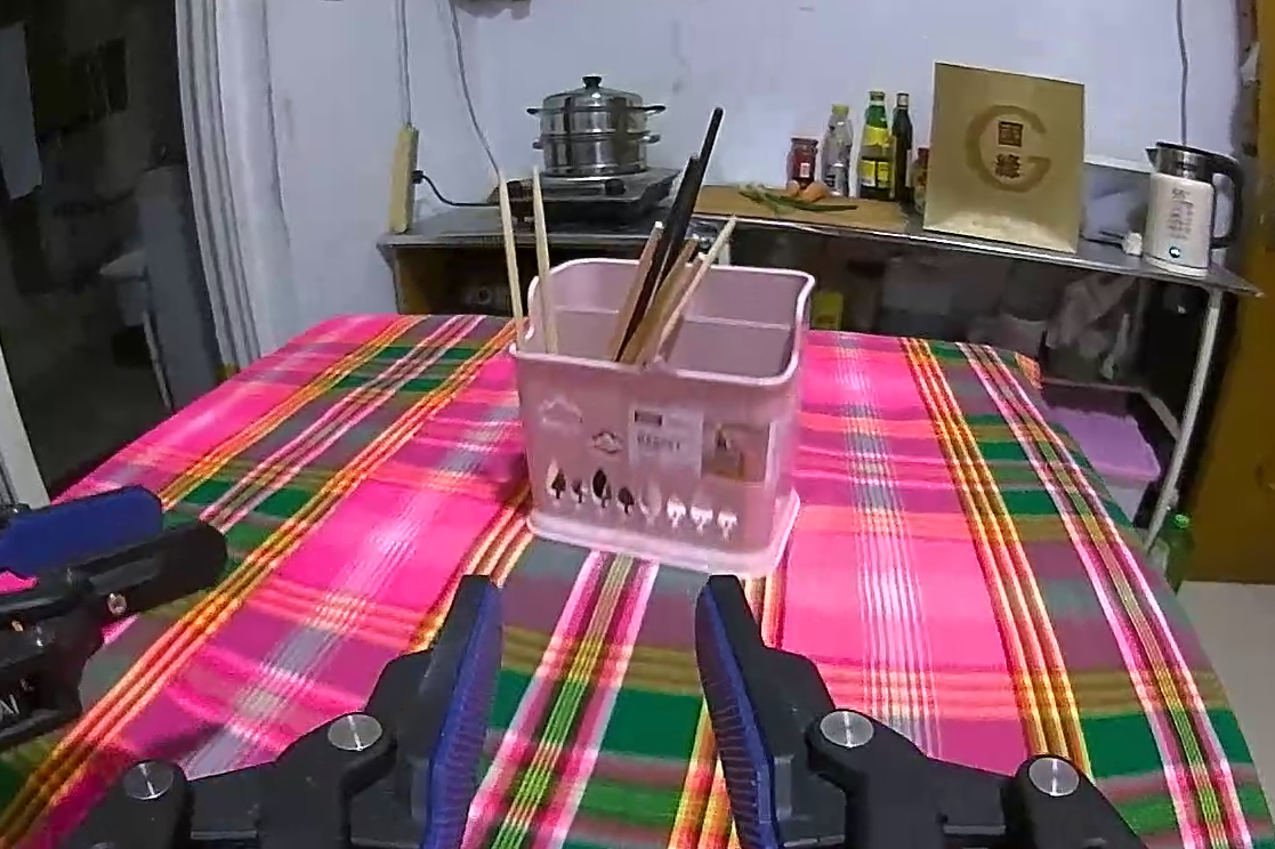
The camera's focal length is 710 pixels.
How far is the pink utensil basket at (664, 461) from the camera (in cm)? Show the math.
Actual size ≈ 14.1 cm
Opposite edges: (520, 406), (797, 424)
Apparent size = sqrt((797 - 520)^2 + (424 - 406)^2) = 278 px
Distance = focal length * actual size / apparent size = 710 * 14.1 / 278 = 36.0 cm
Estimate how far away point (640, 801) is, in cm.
23.1
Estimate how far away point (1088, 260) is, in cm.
98.2
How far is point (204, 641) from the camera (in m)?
0.309
